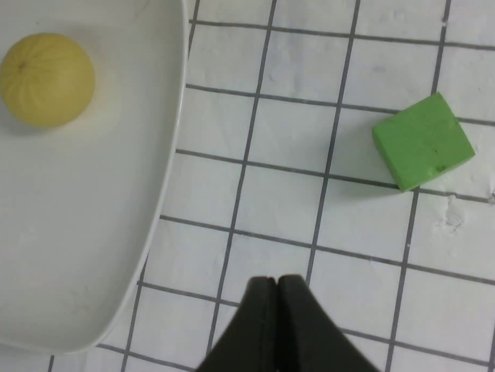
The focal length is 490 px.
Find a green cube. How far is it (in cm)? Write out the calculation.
Location: (422, 141)
Endpoints: (405, 109), (439, 176)
Apparent span = √((439 − 405)² + (176 − 109)²) = 75 px
Actual span ≈ 3.5 cm
Depth = focal length × actual span ÷ apparent span = 490 × 3.5 ÷ 75 = 22.9 cm
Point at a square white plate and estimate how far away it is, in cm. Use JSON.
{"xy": [35, 243], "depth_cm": 30.1}
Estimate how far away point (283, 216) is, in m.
0.277
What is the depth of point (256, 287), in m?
0.108
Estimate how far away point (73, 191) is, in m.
0.301
